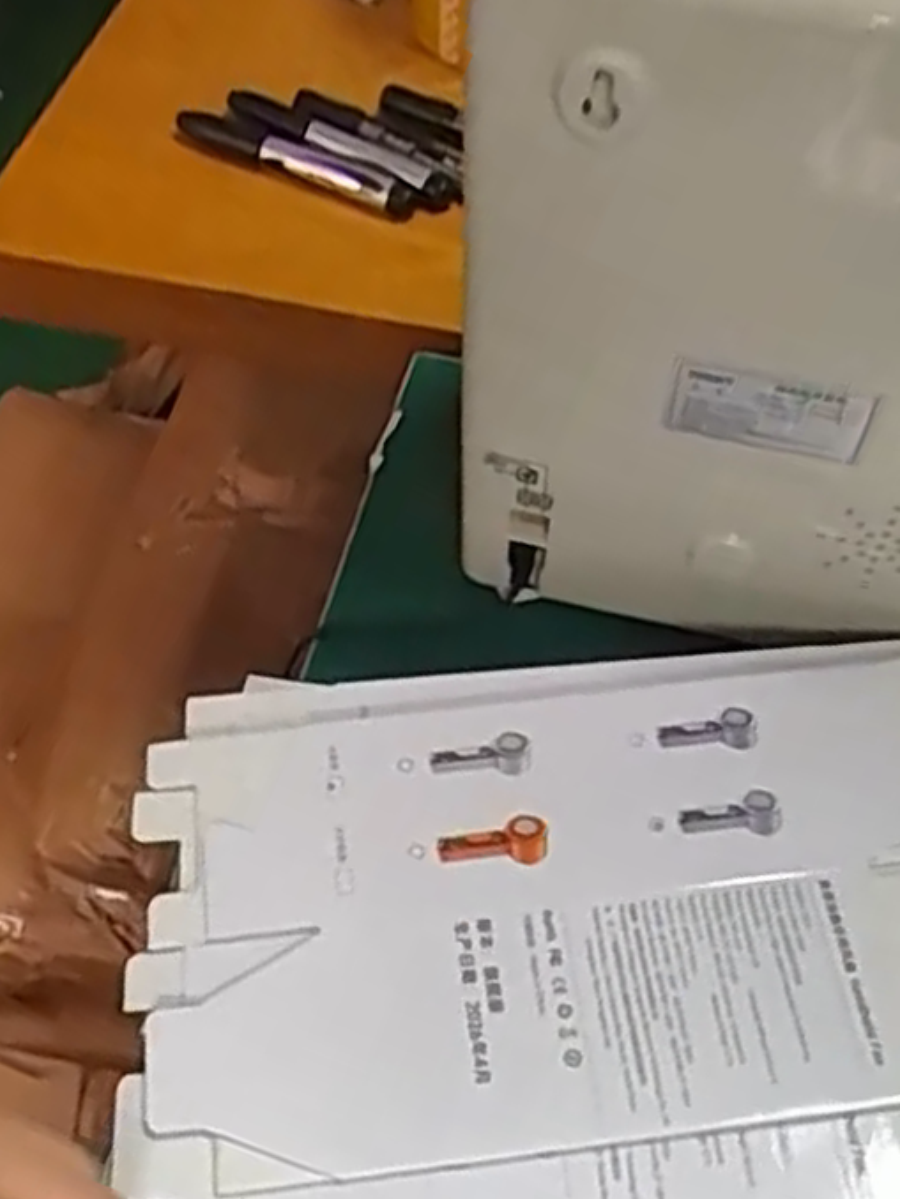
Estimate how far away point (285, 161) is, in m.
0.579
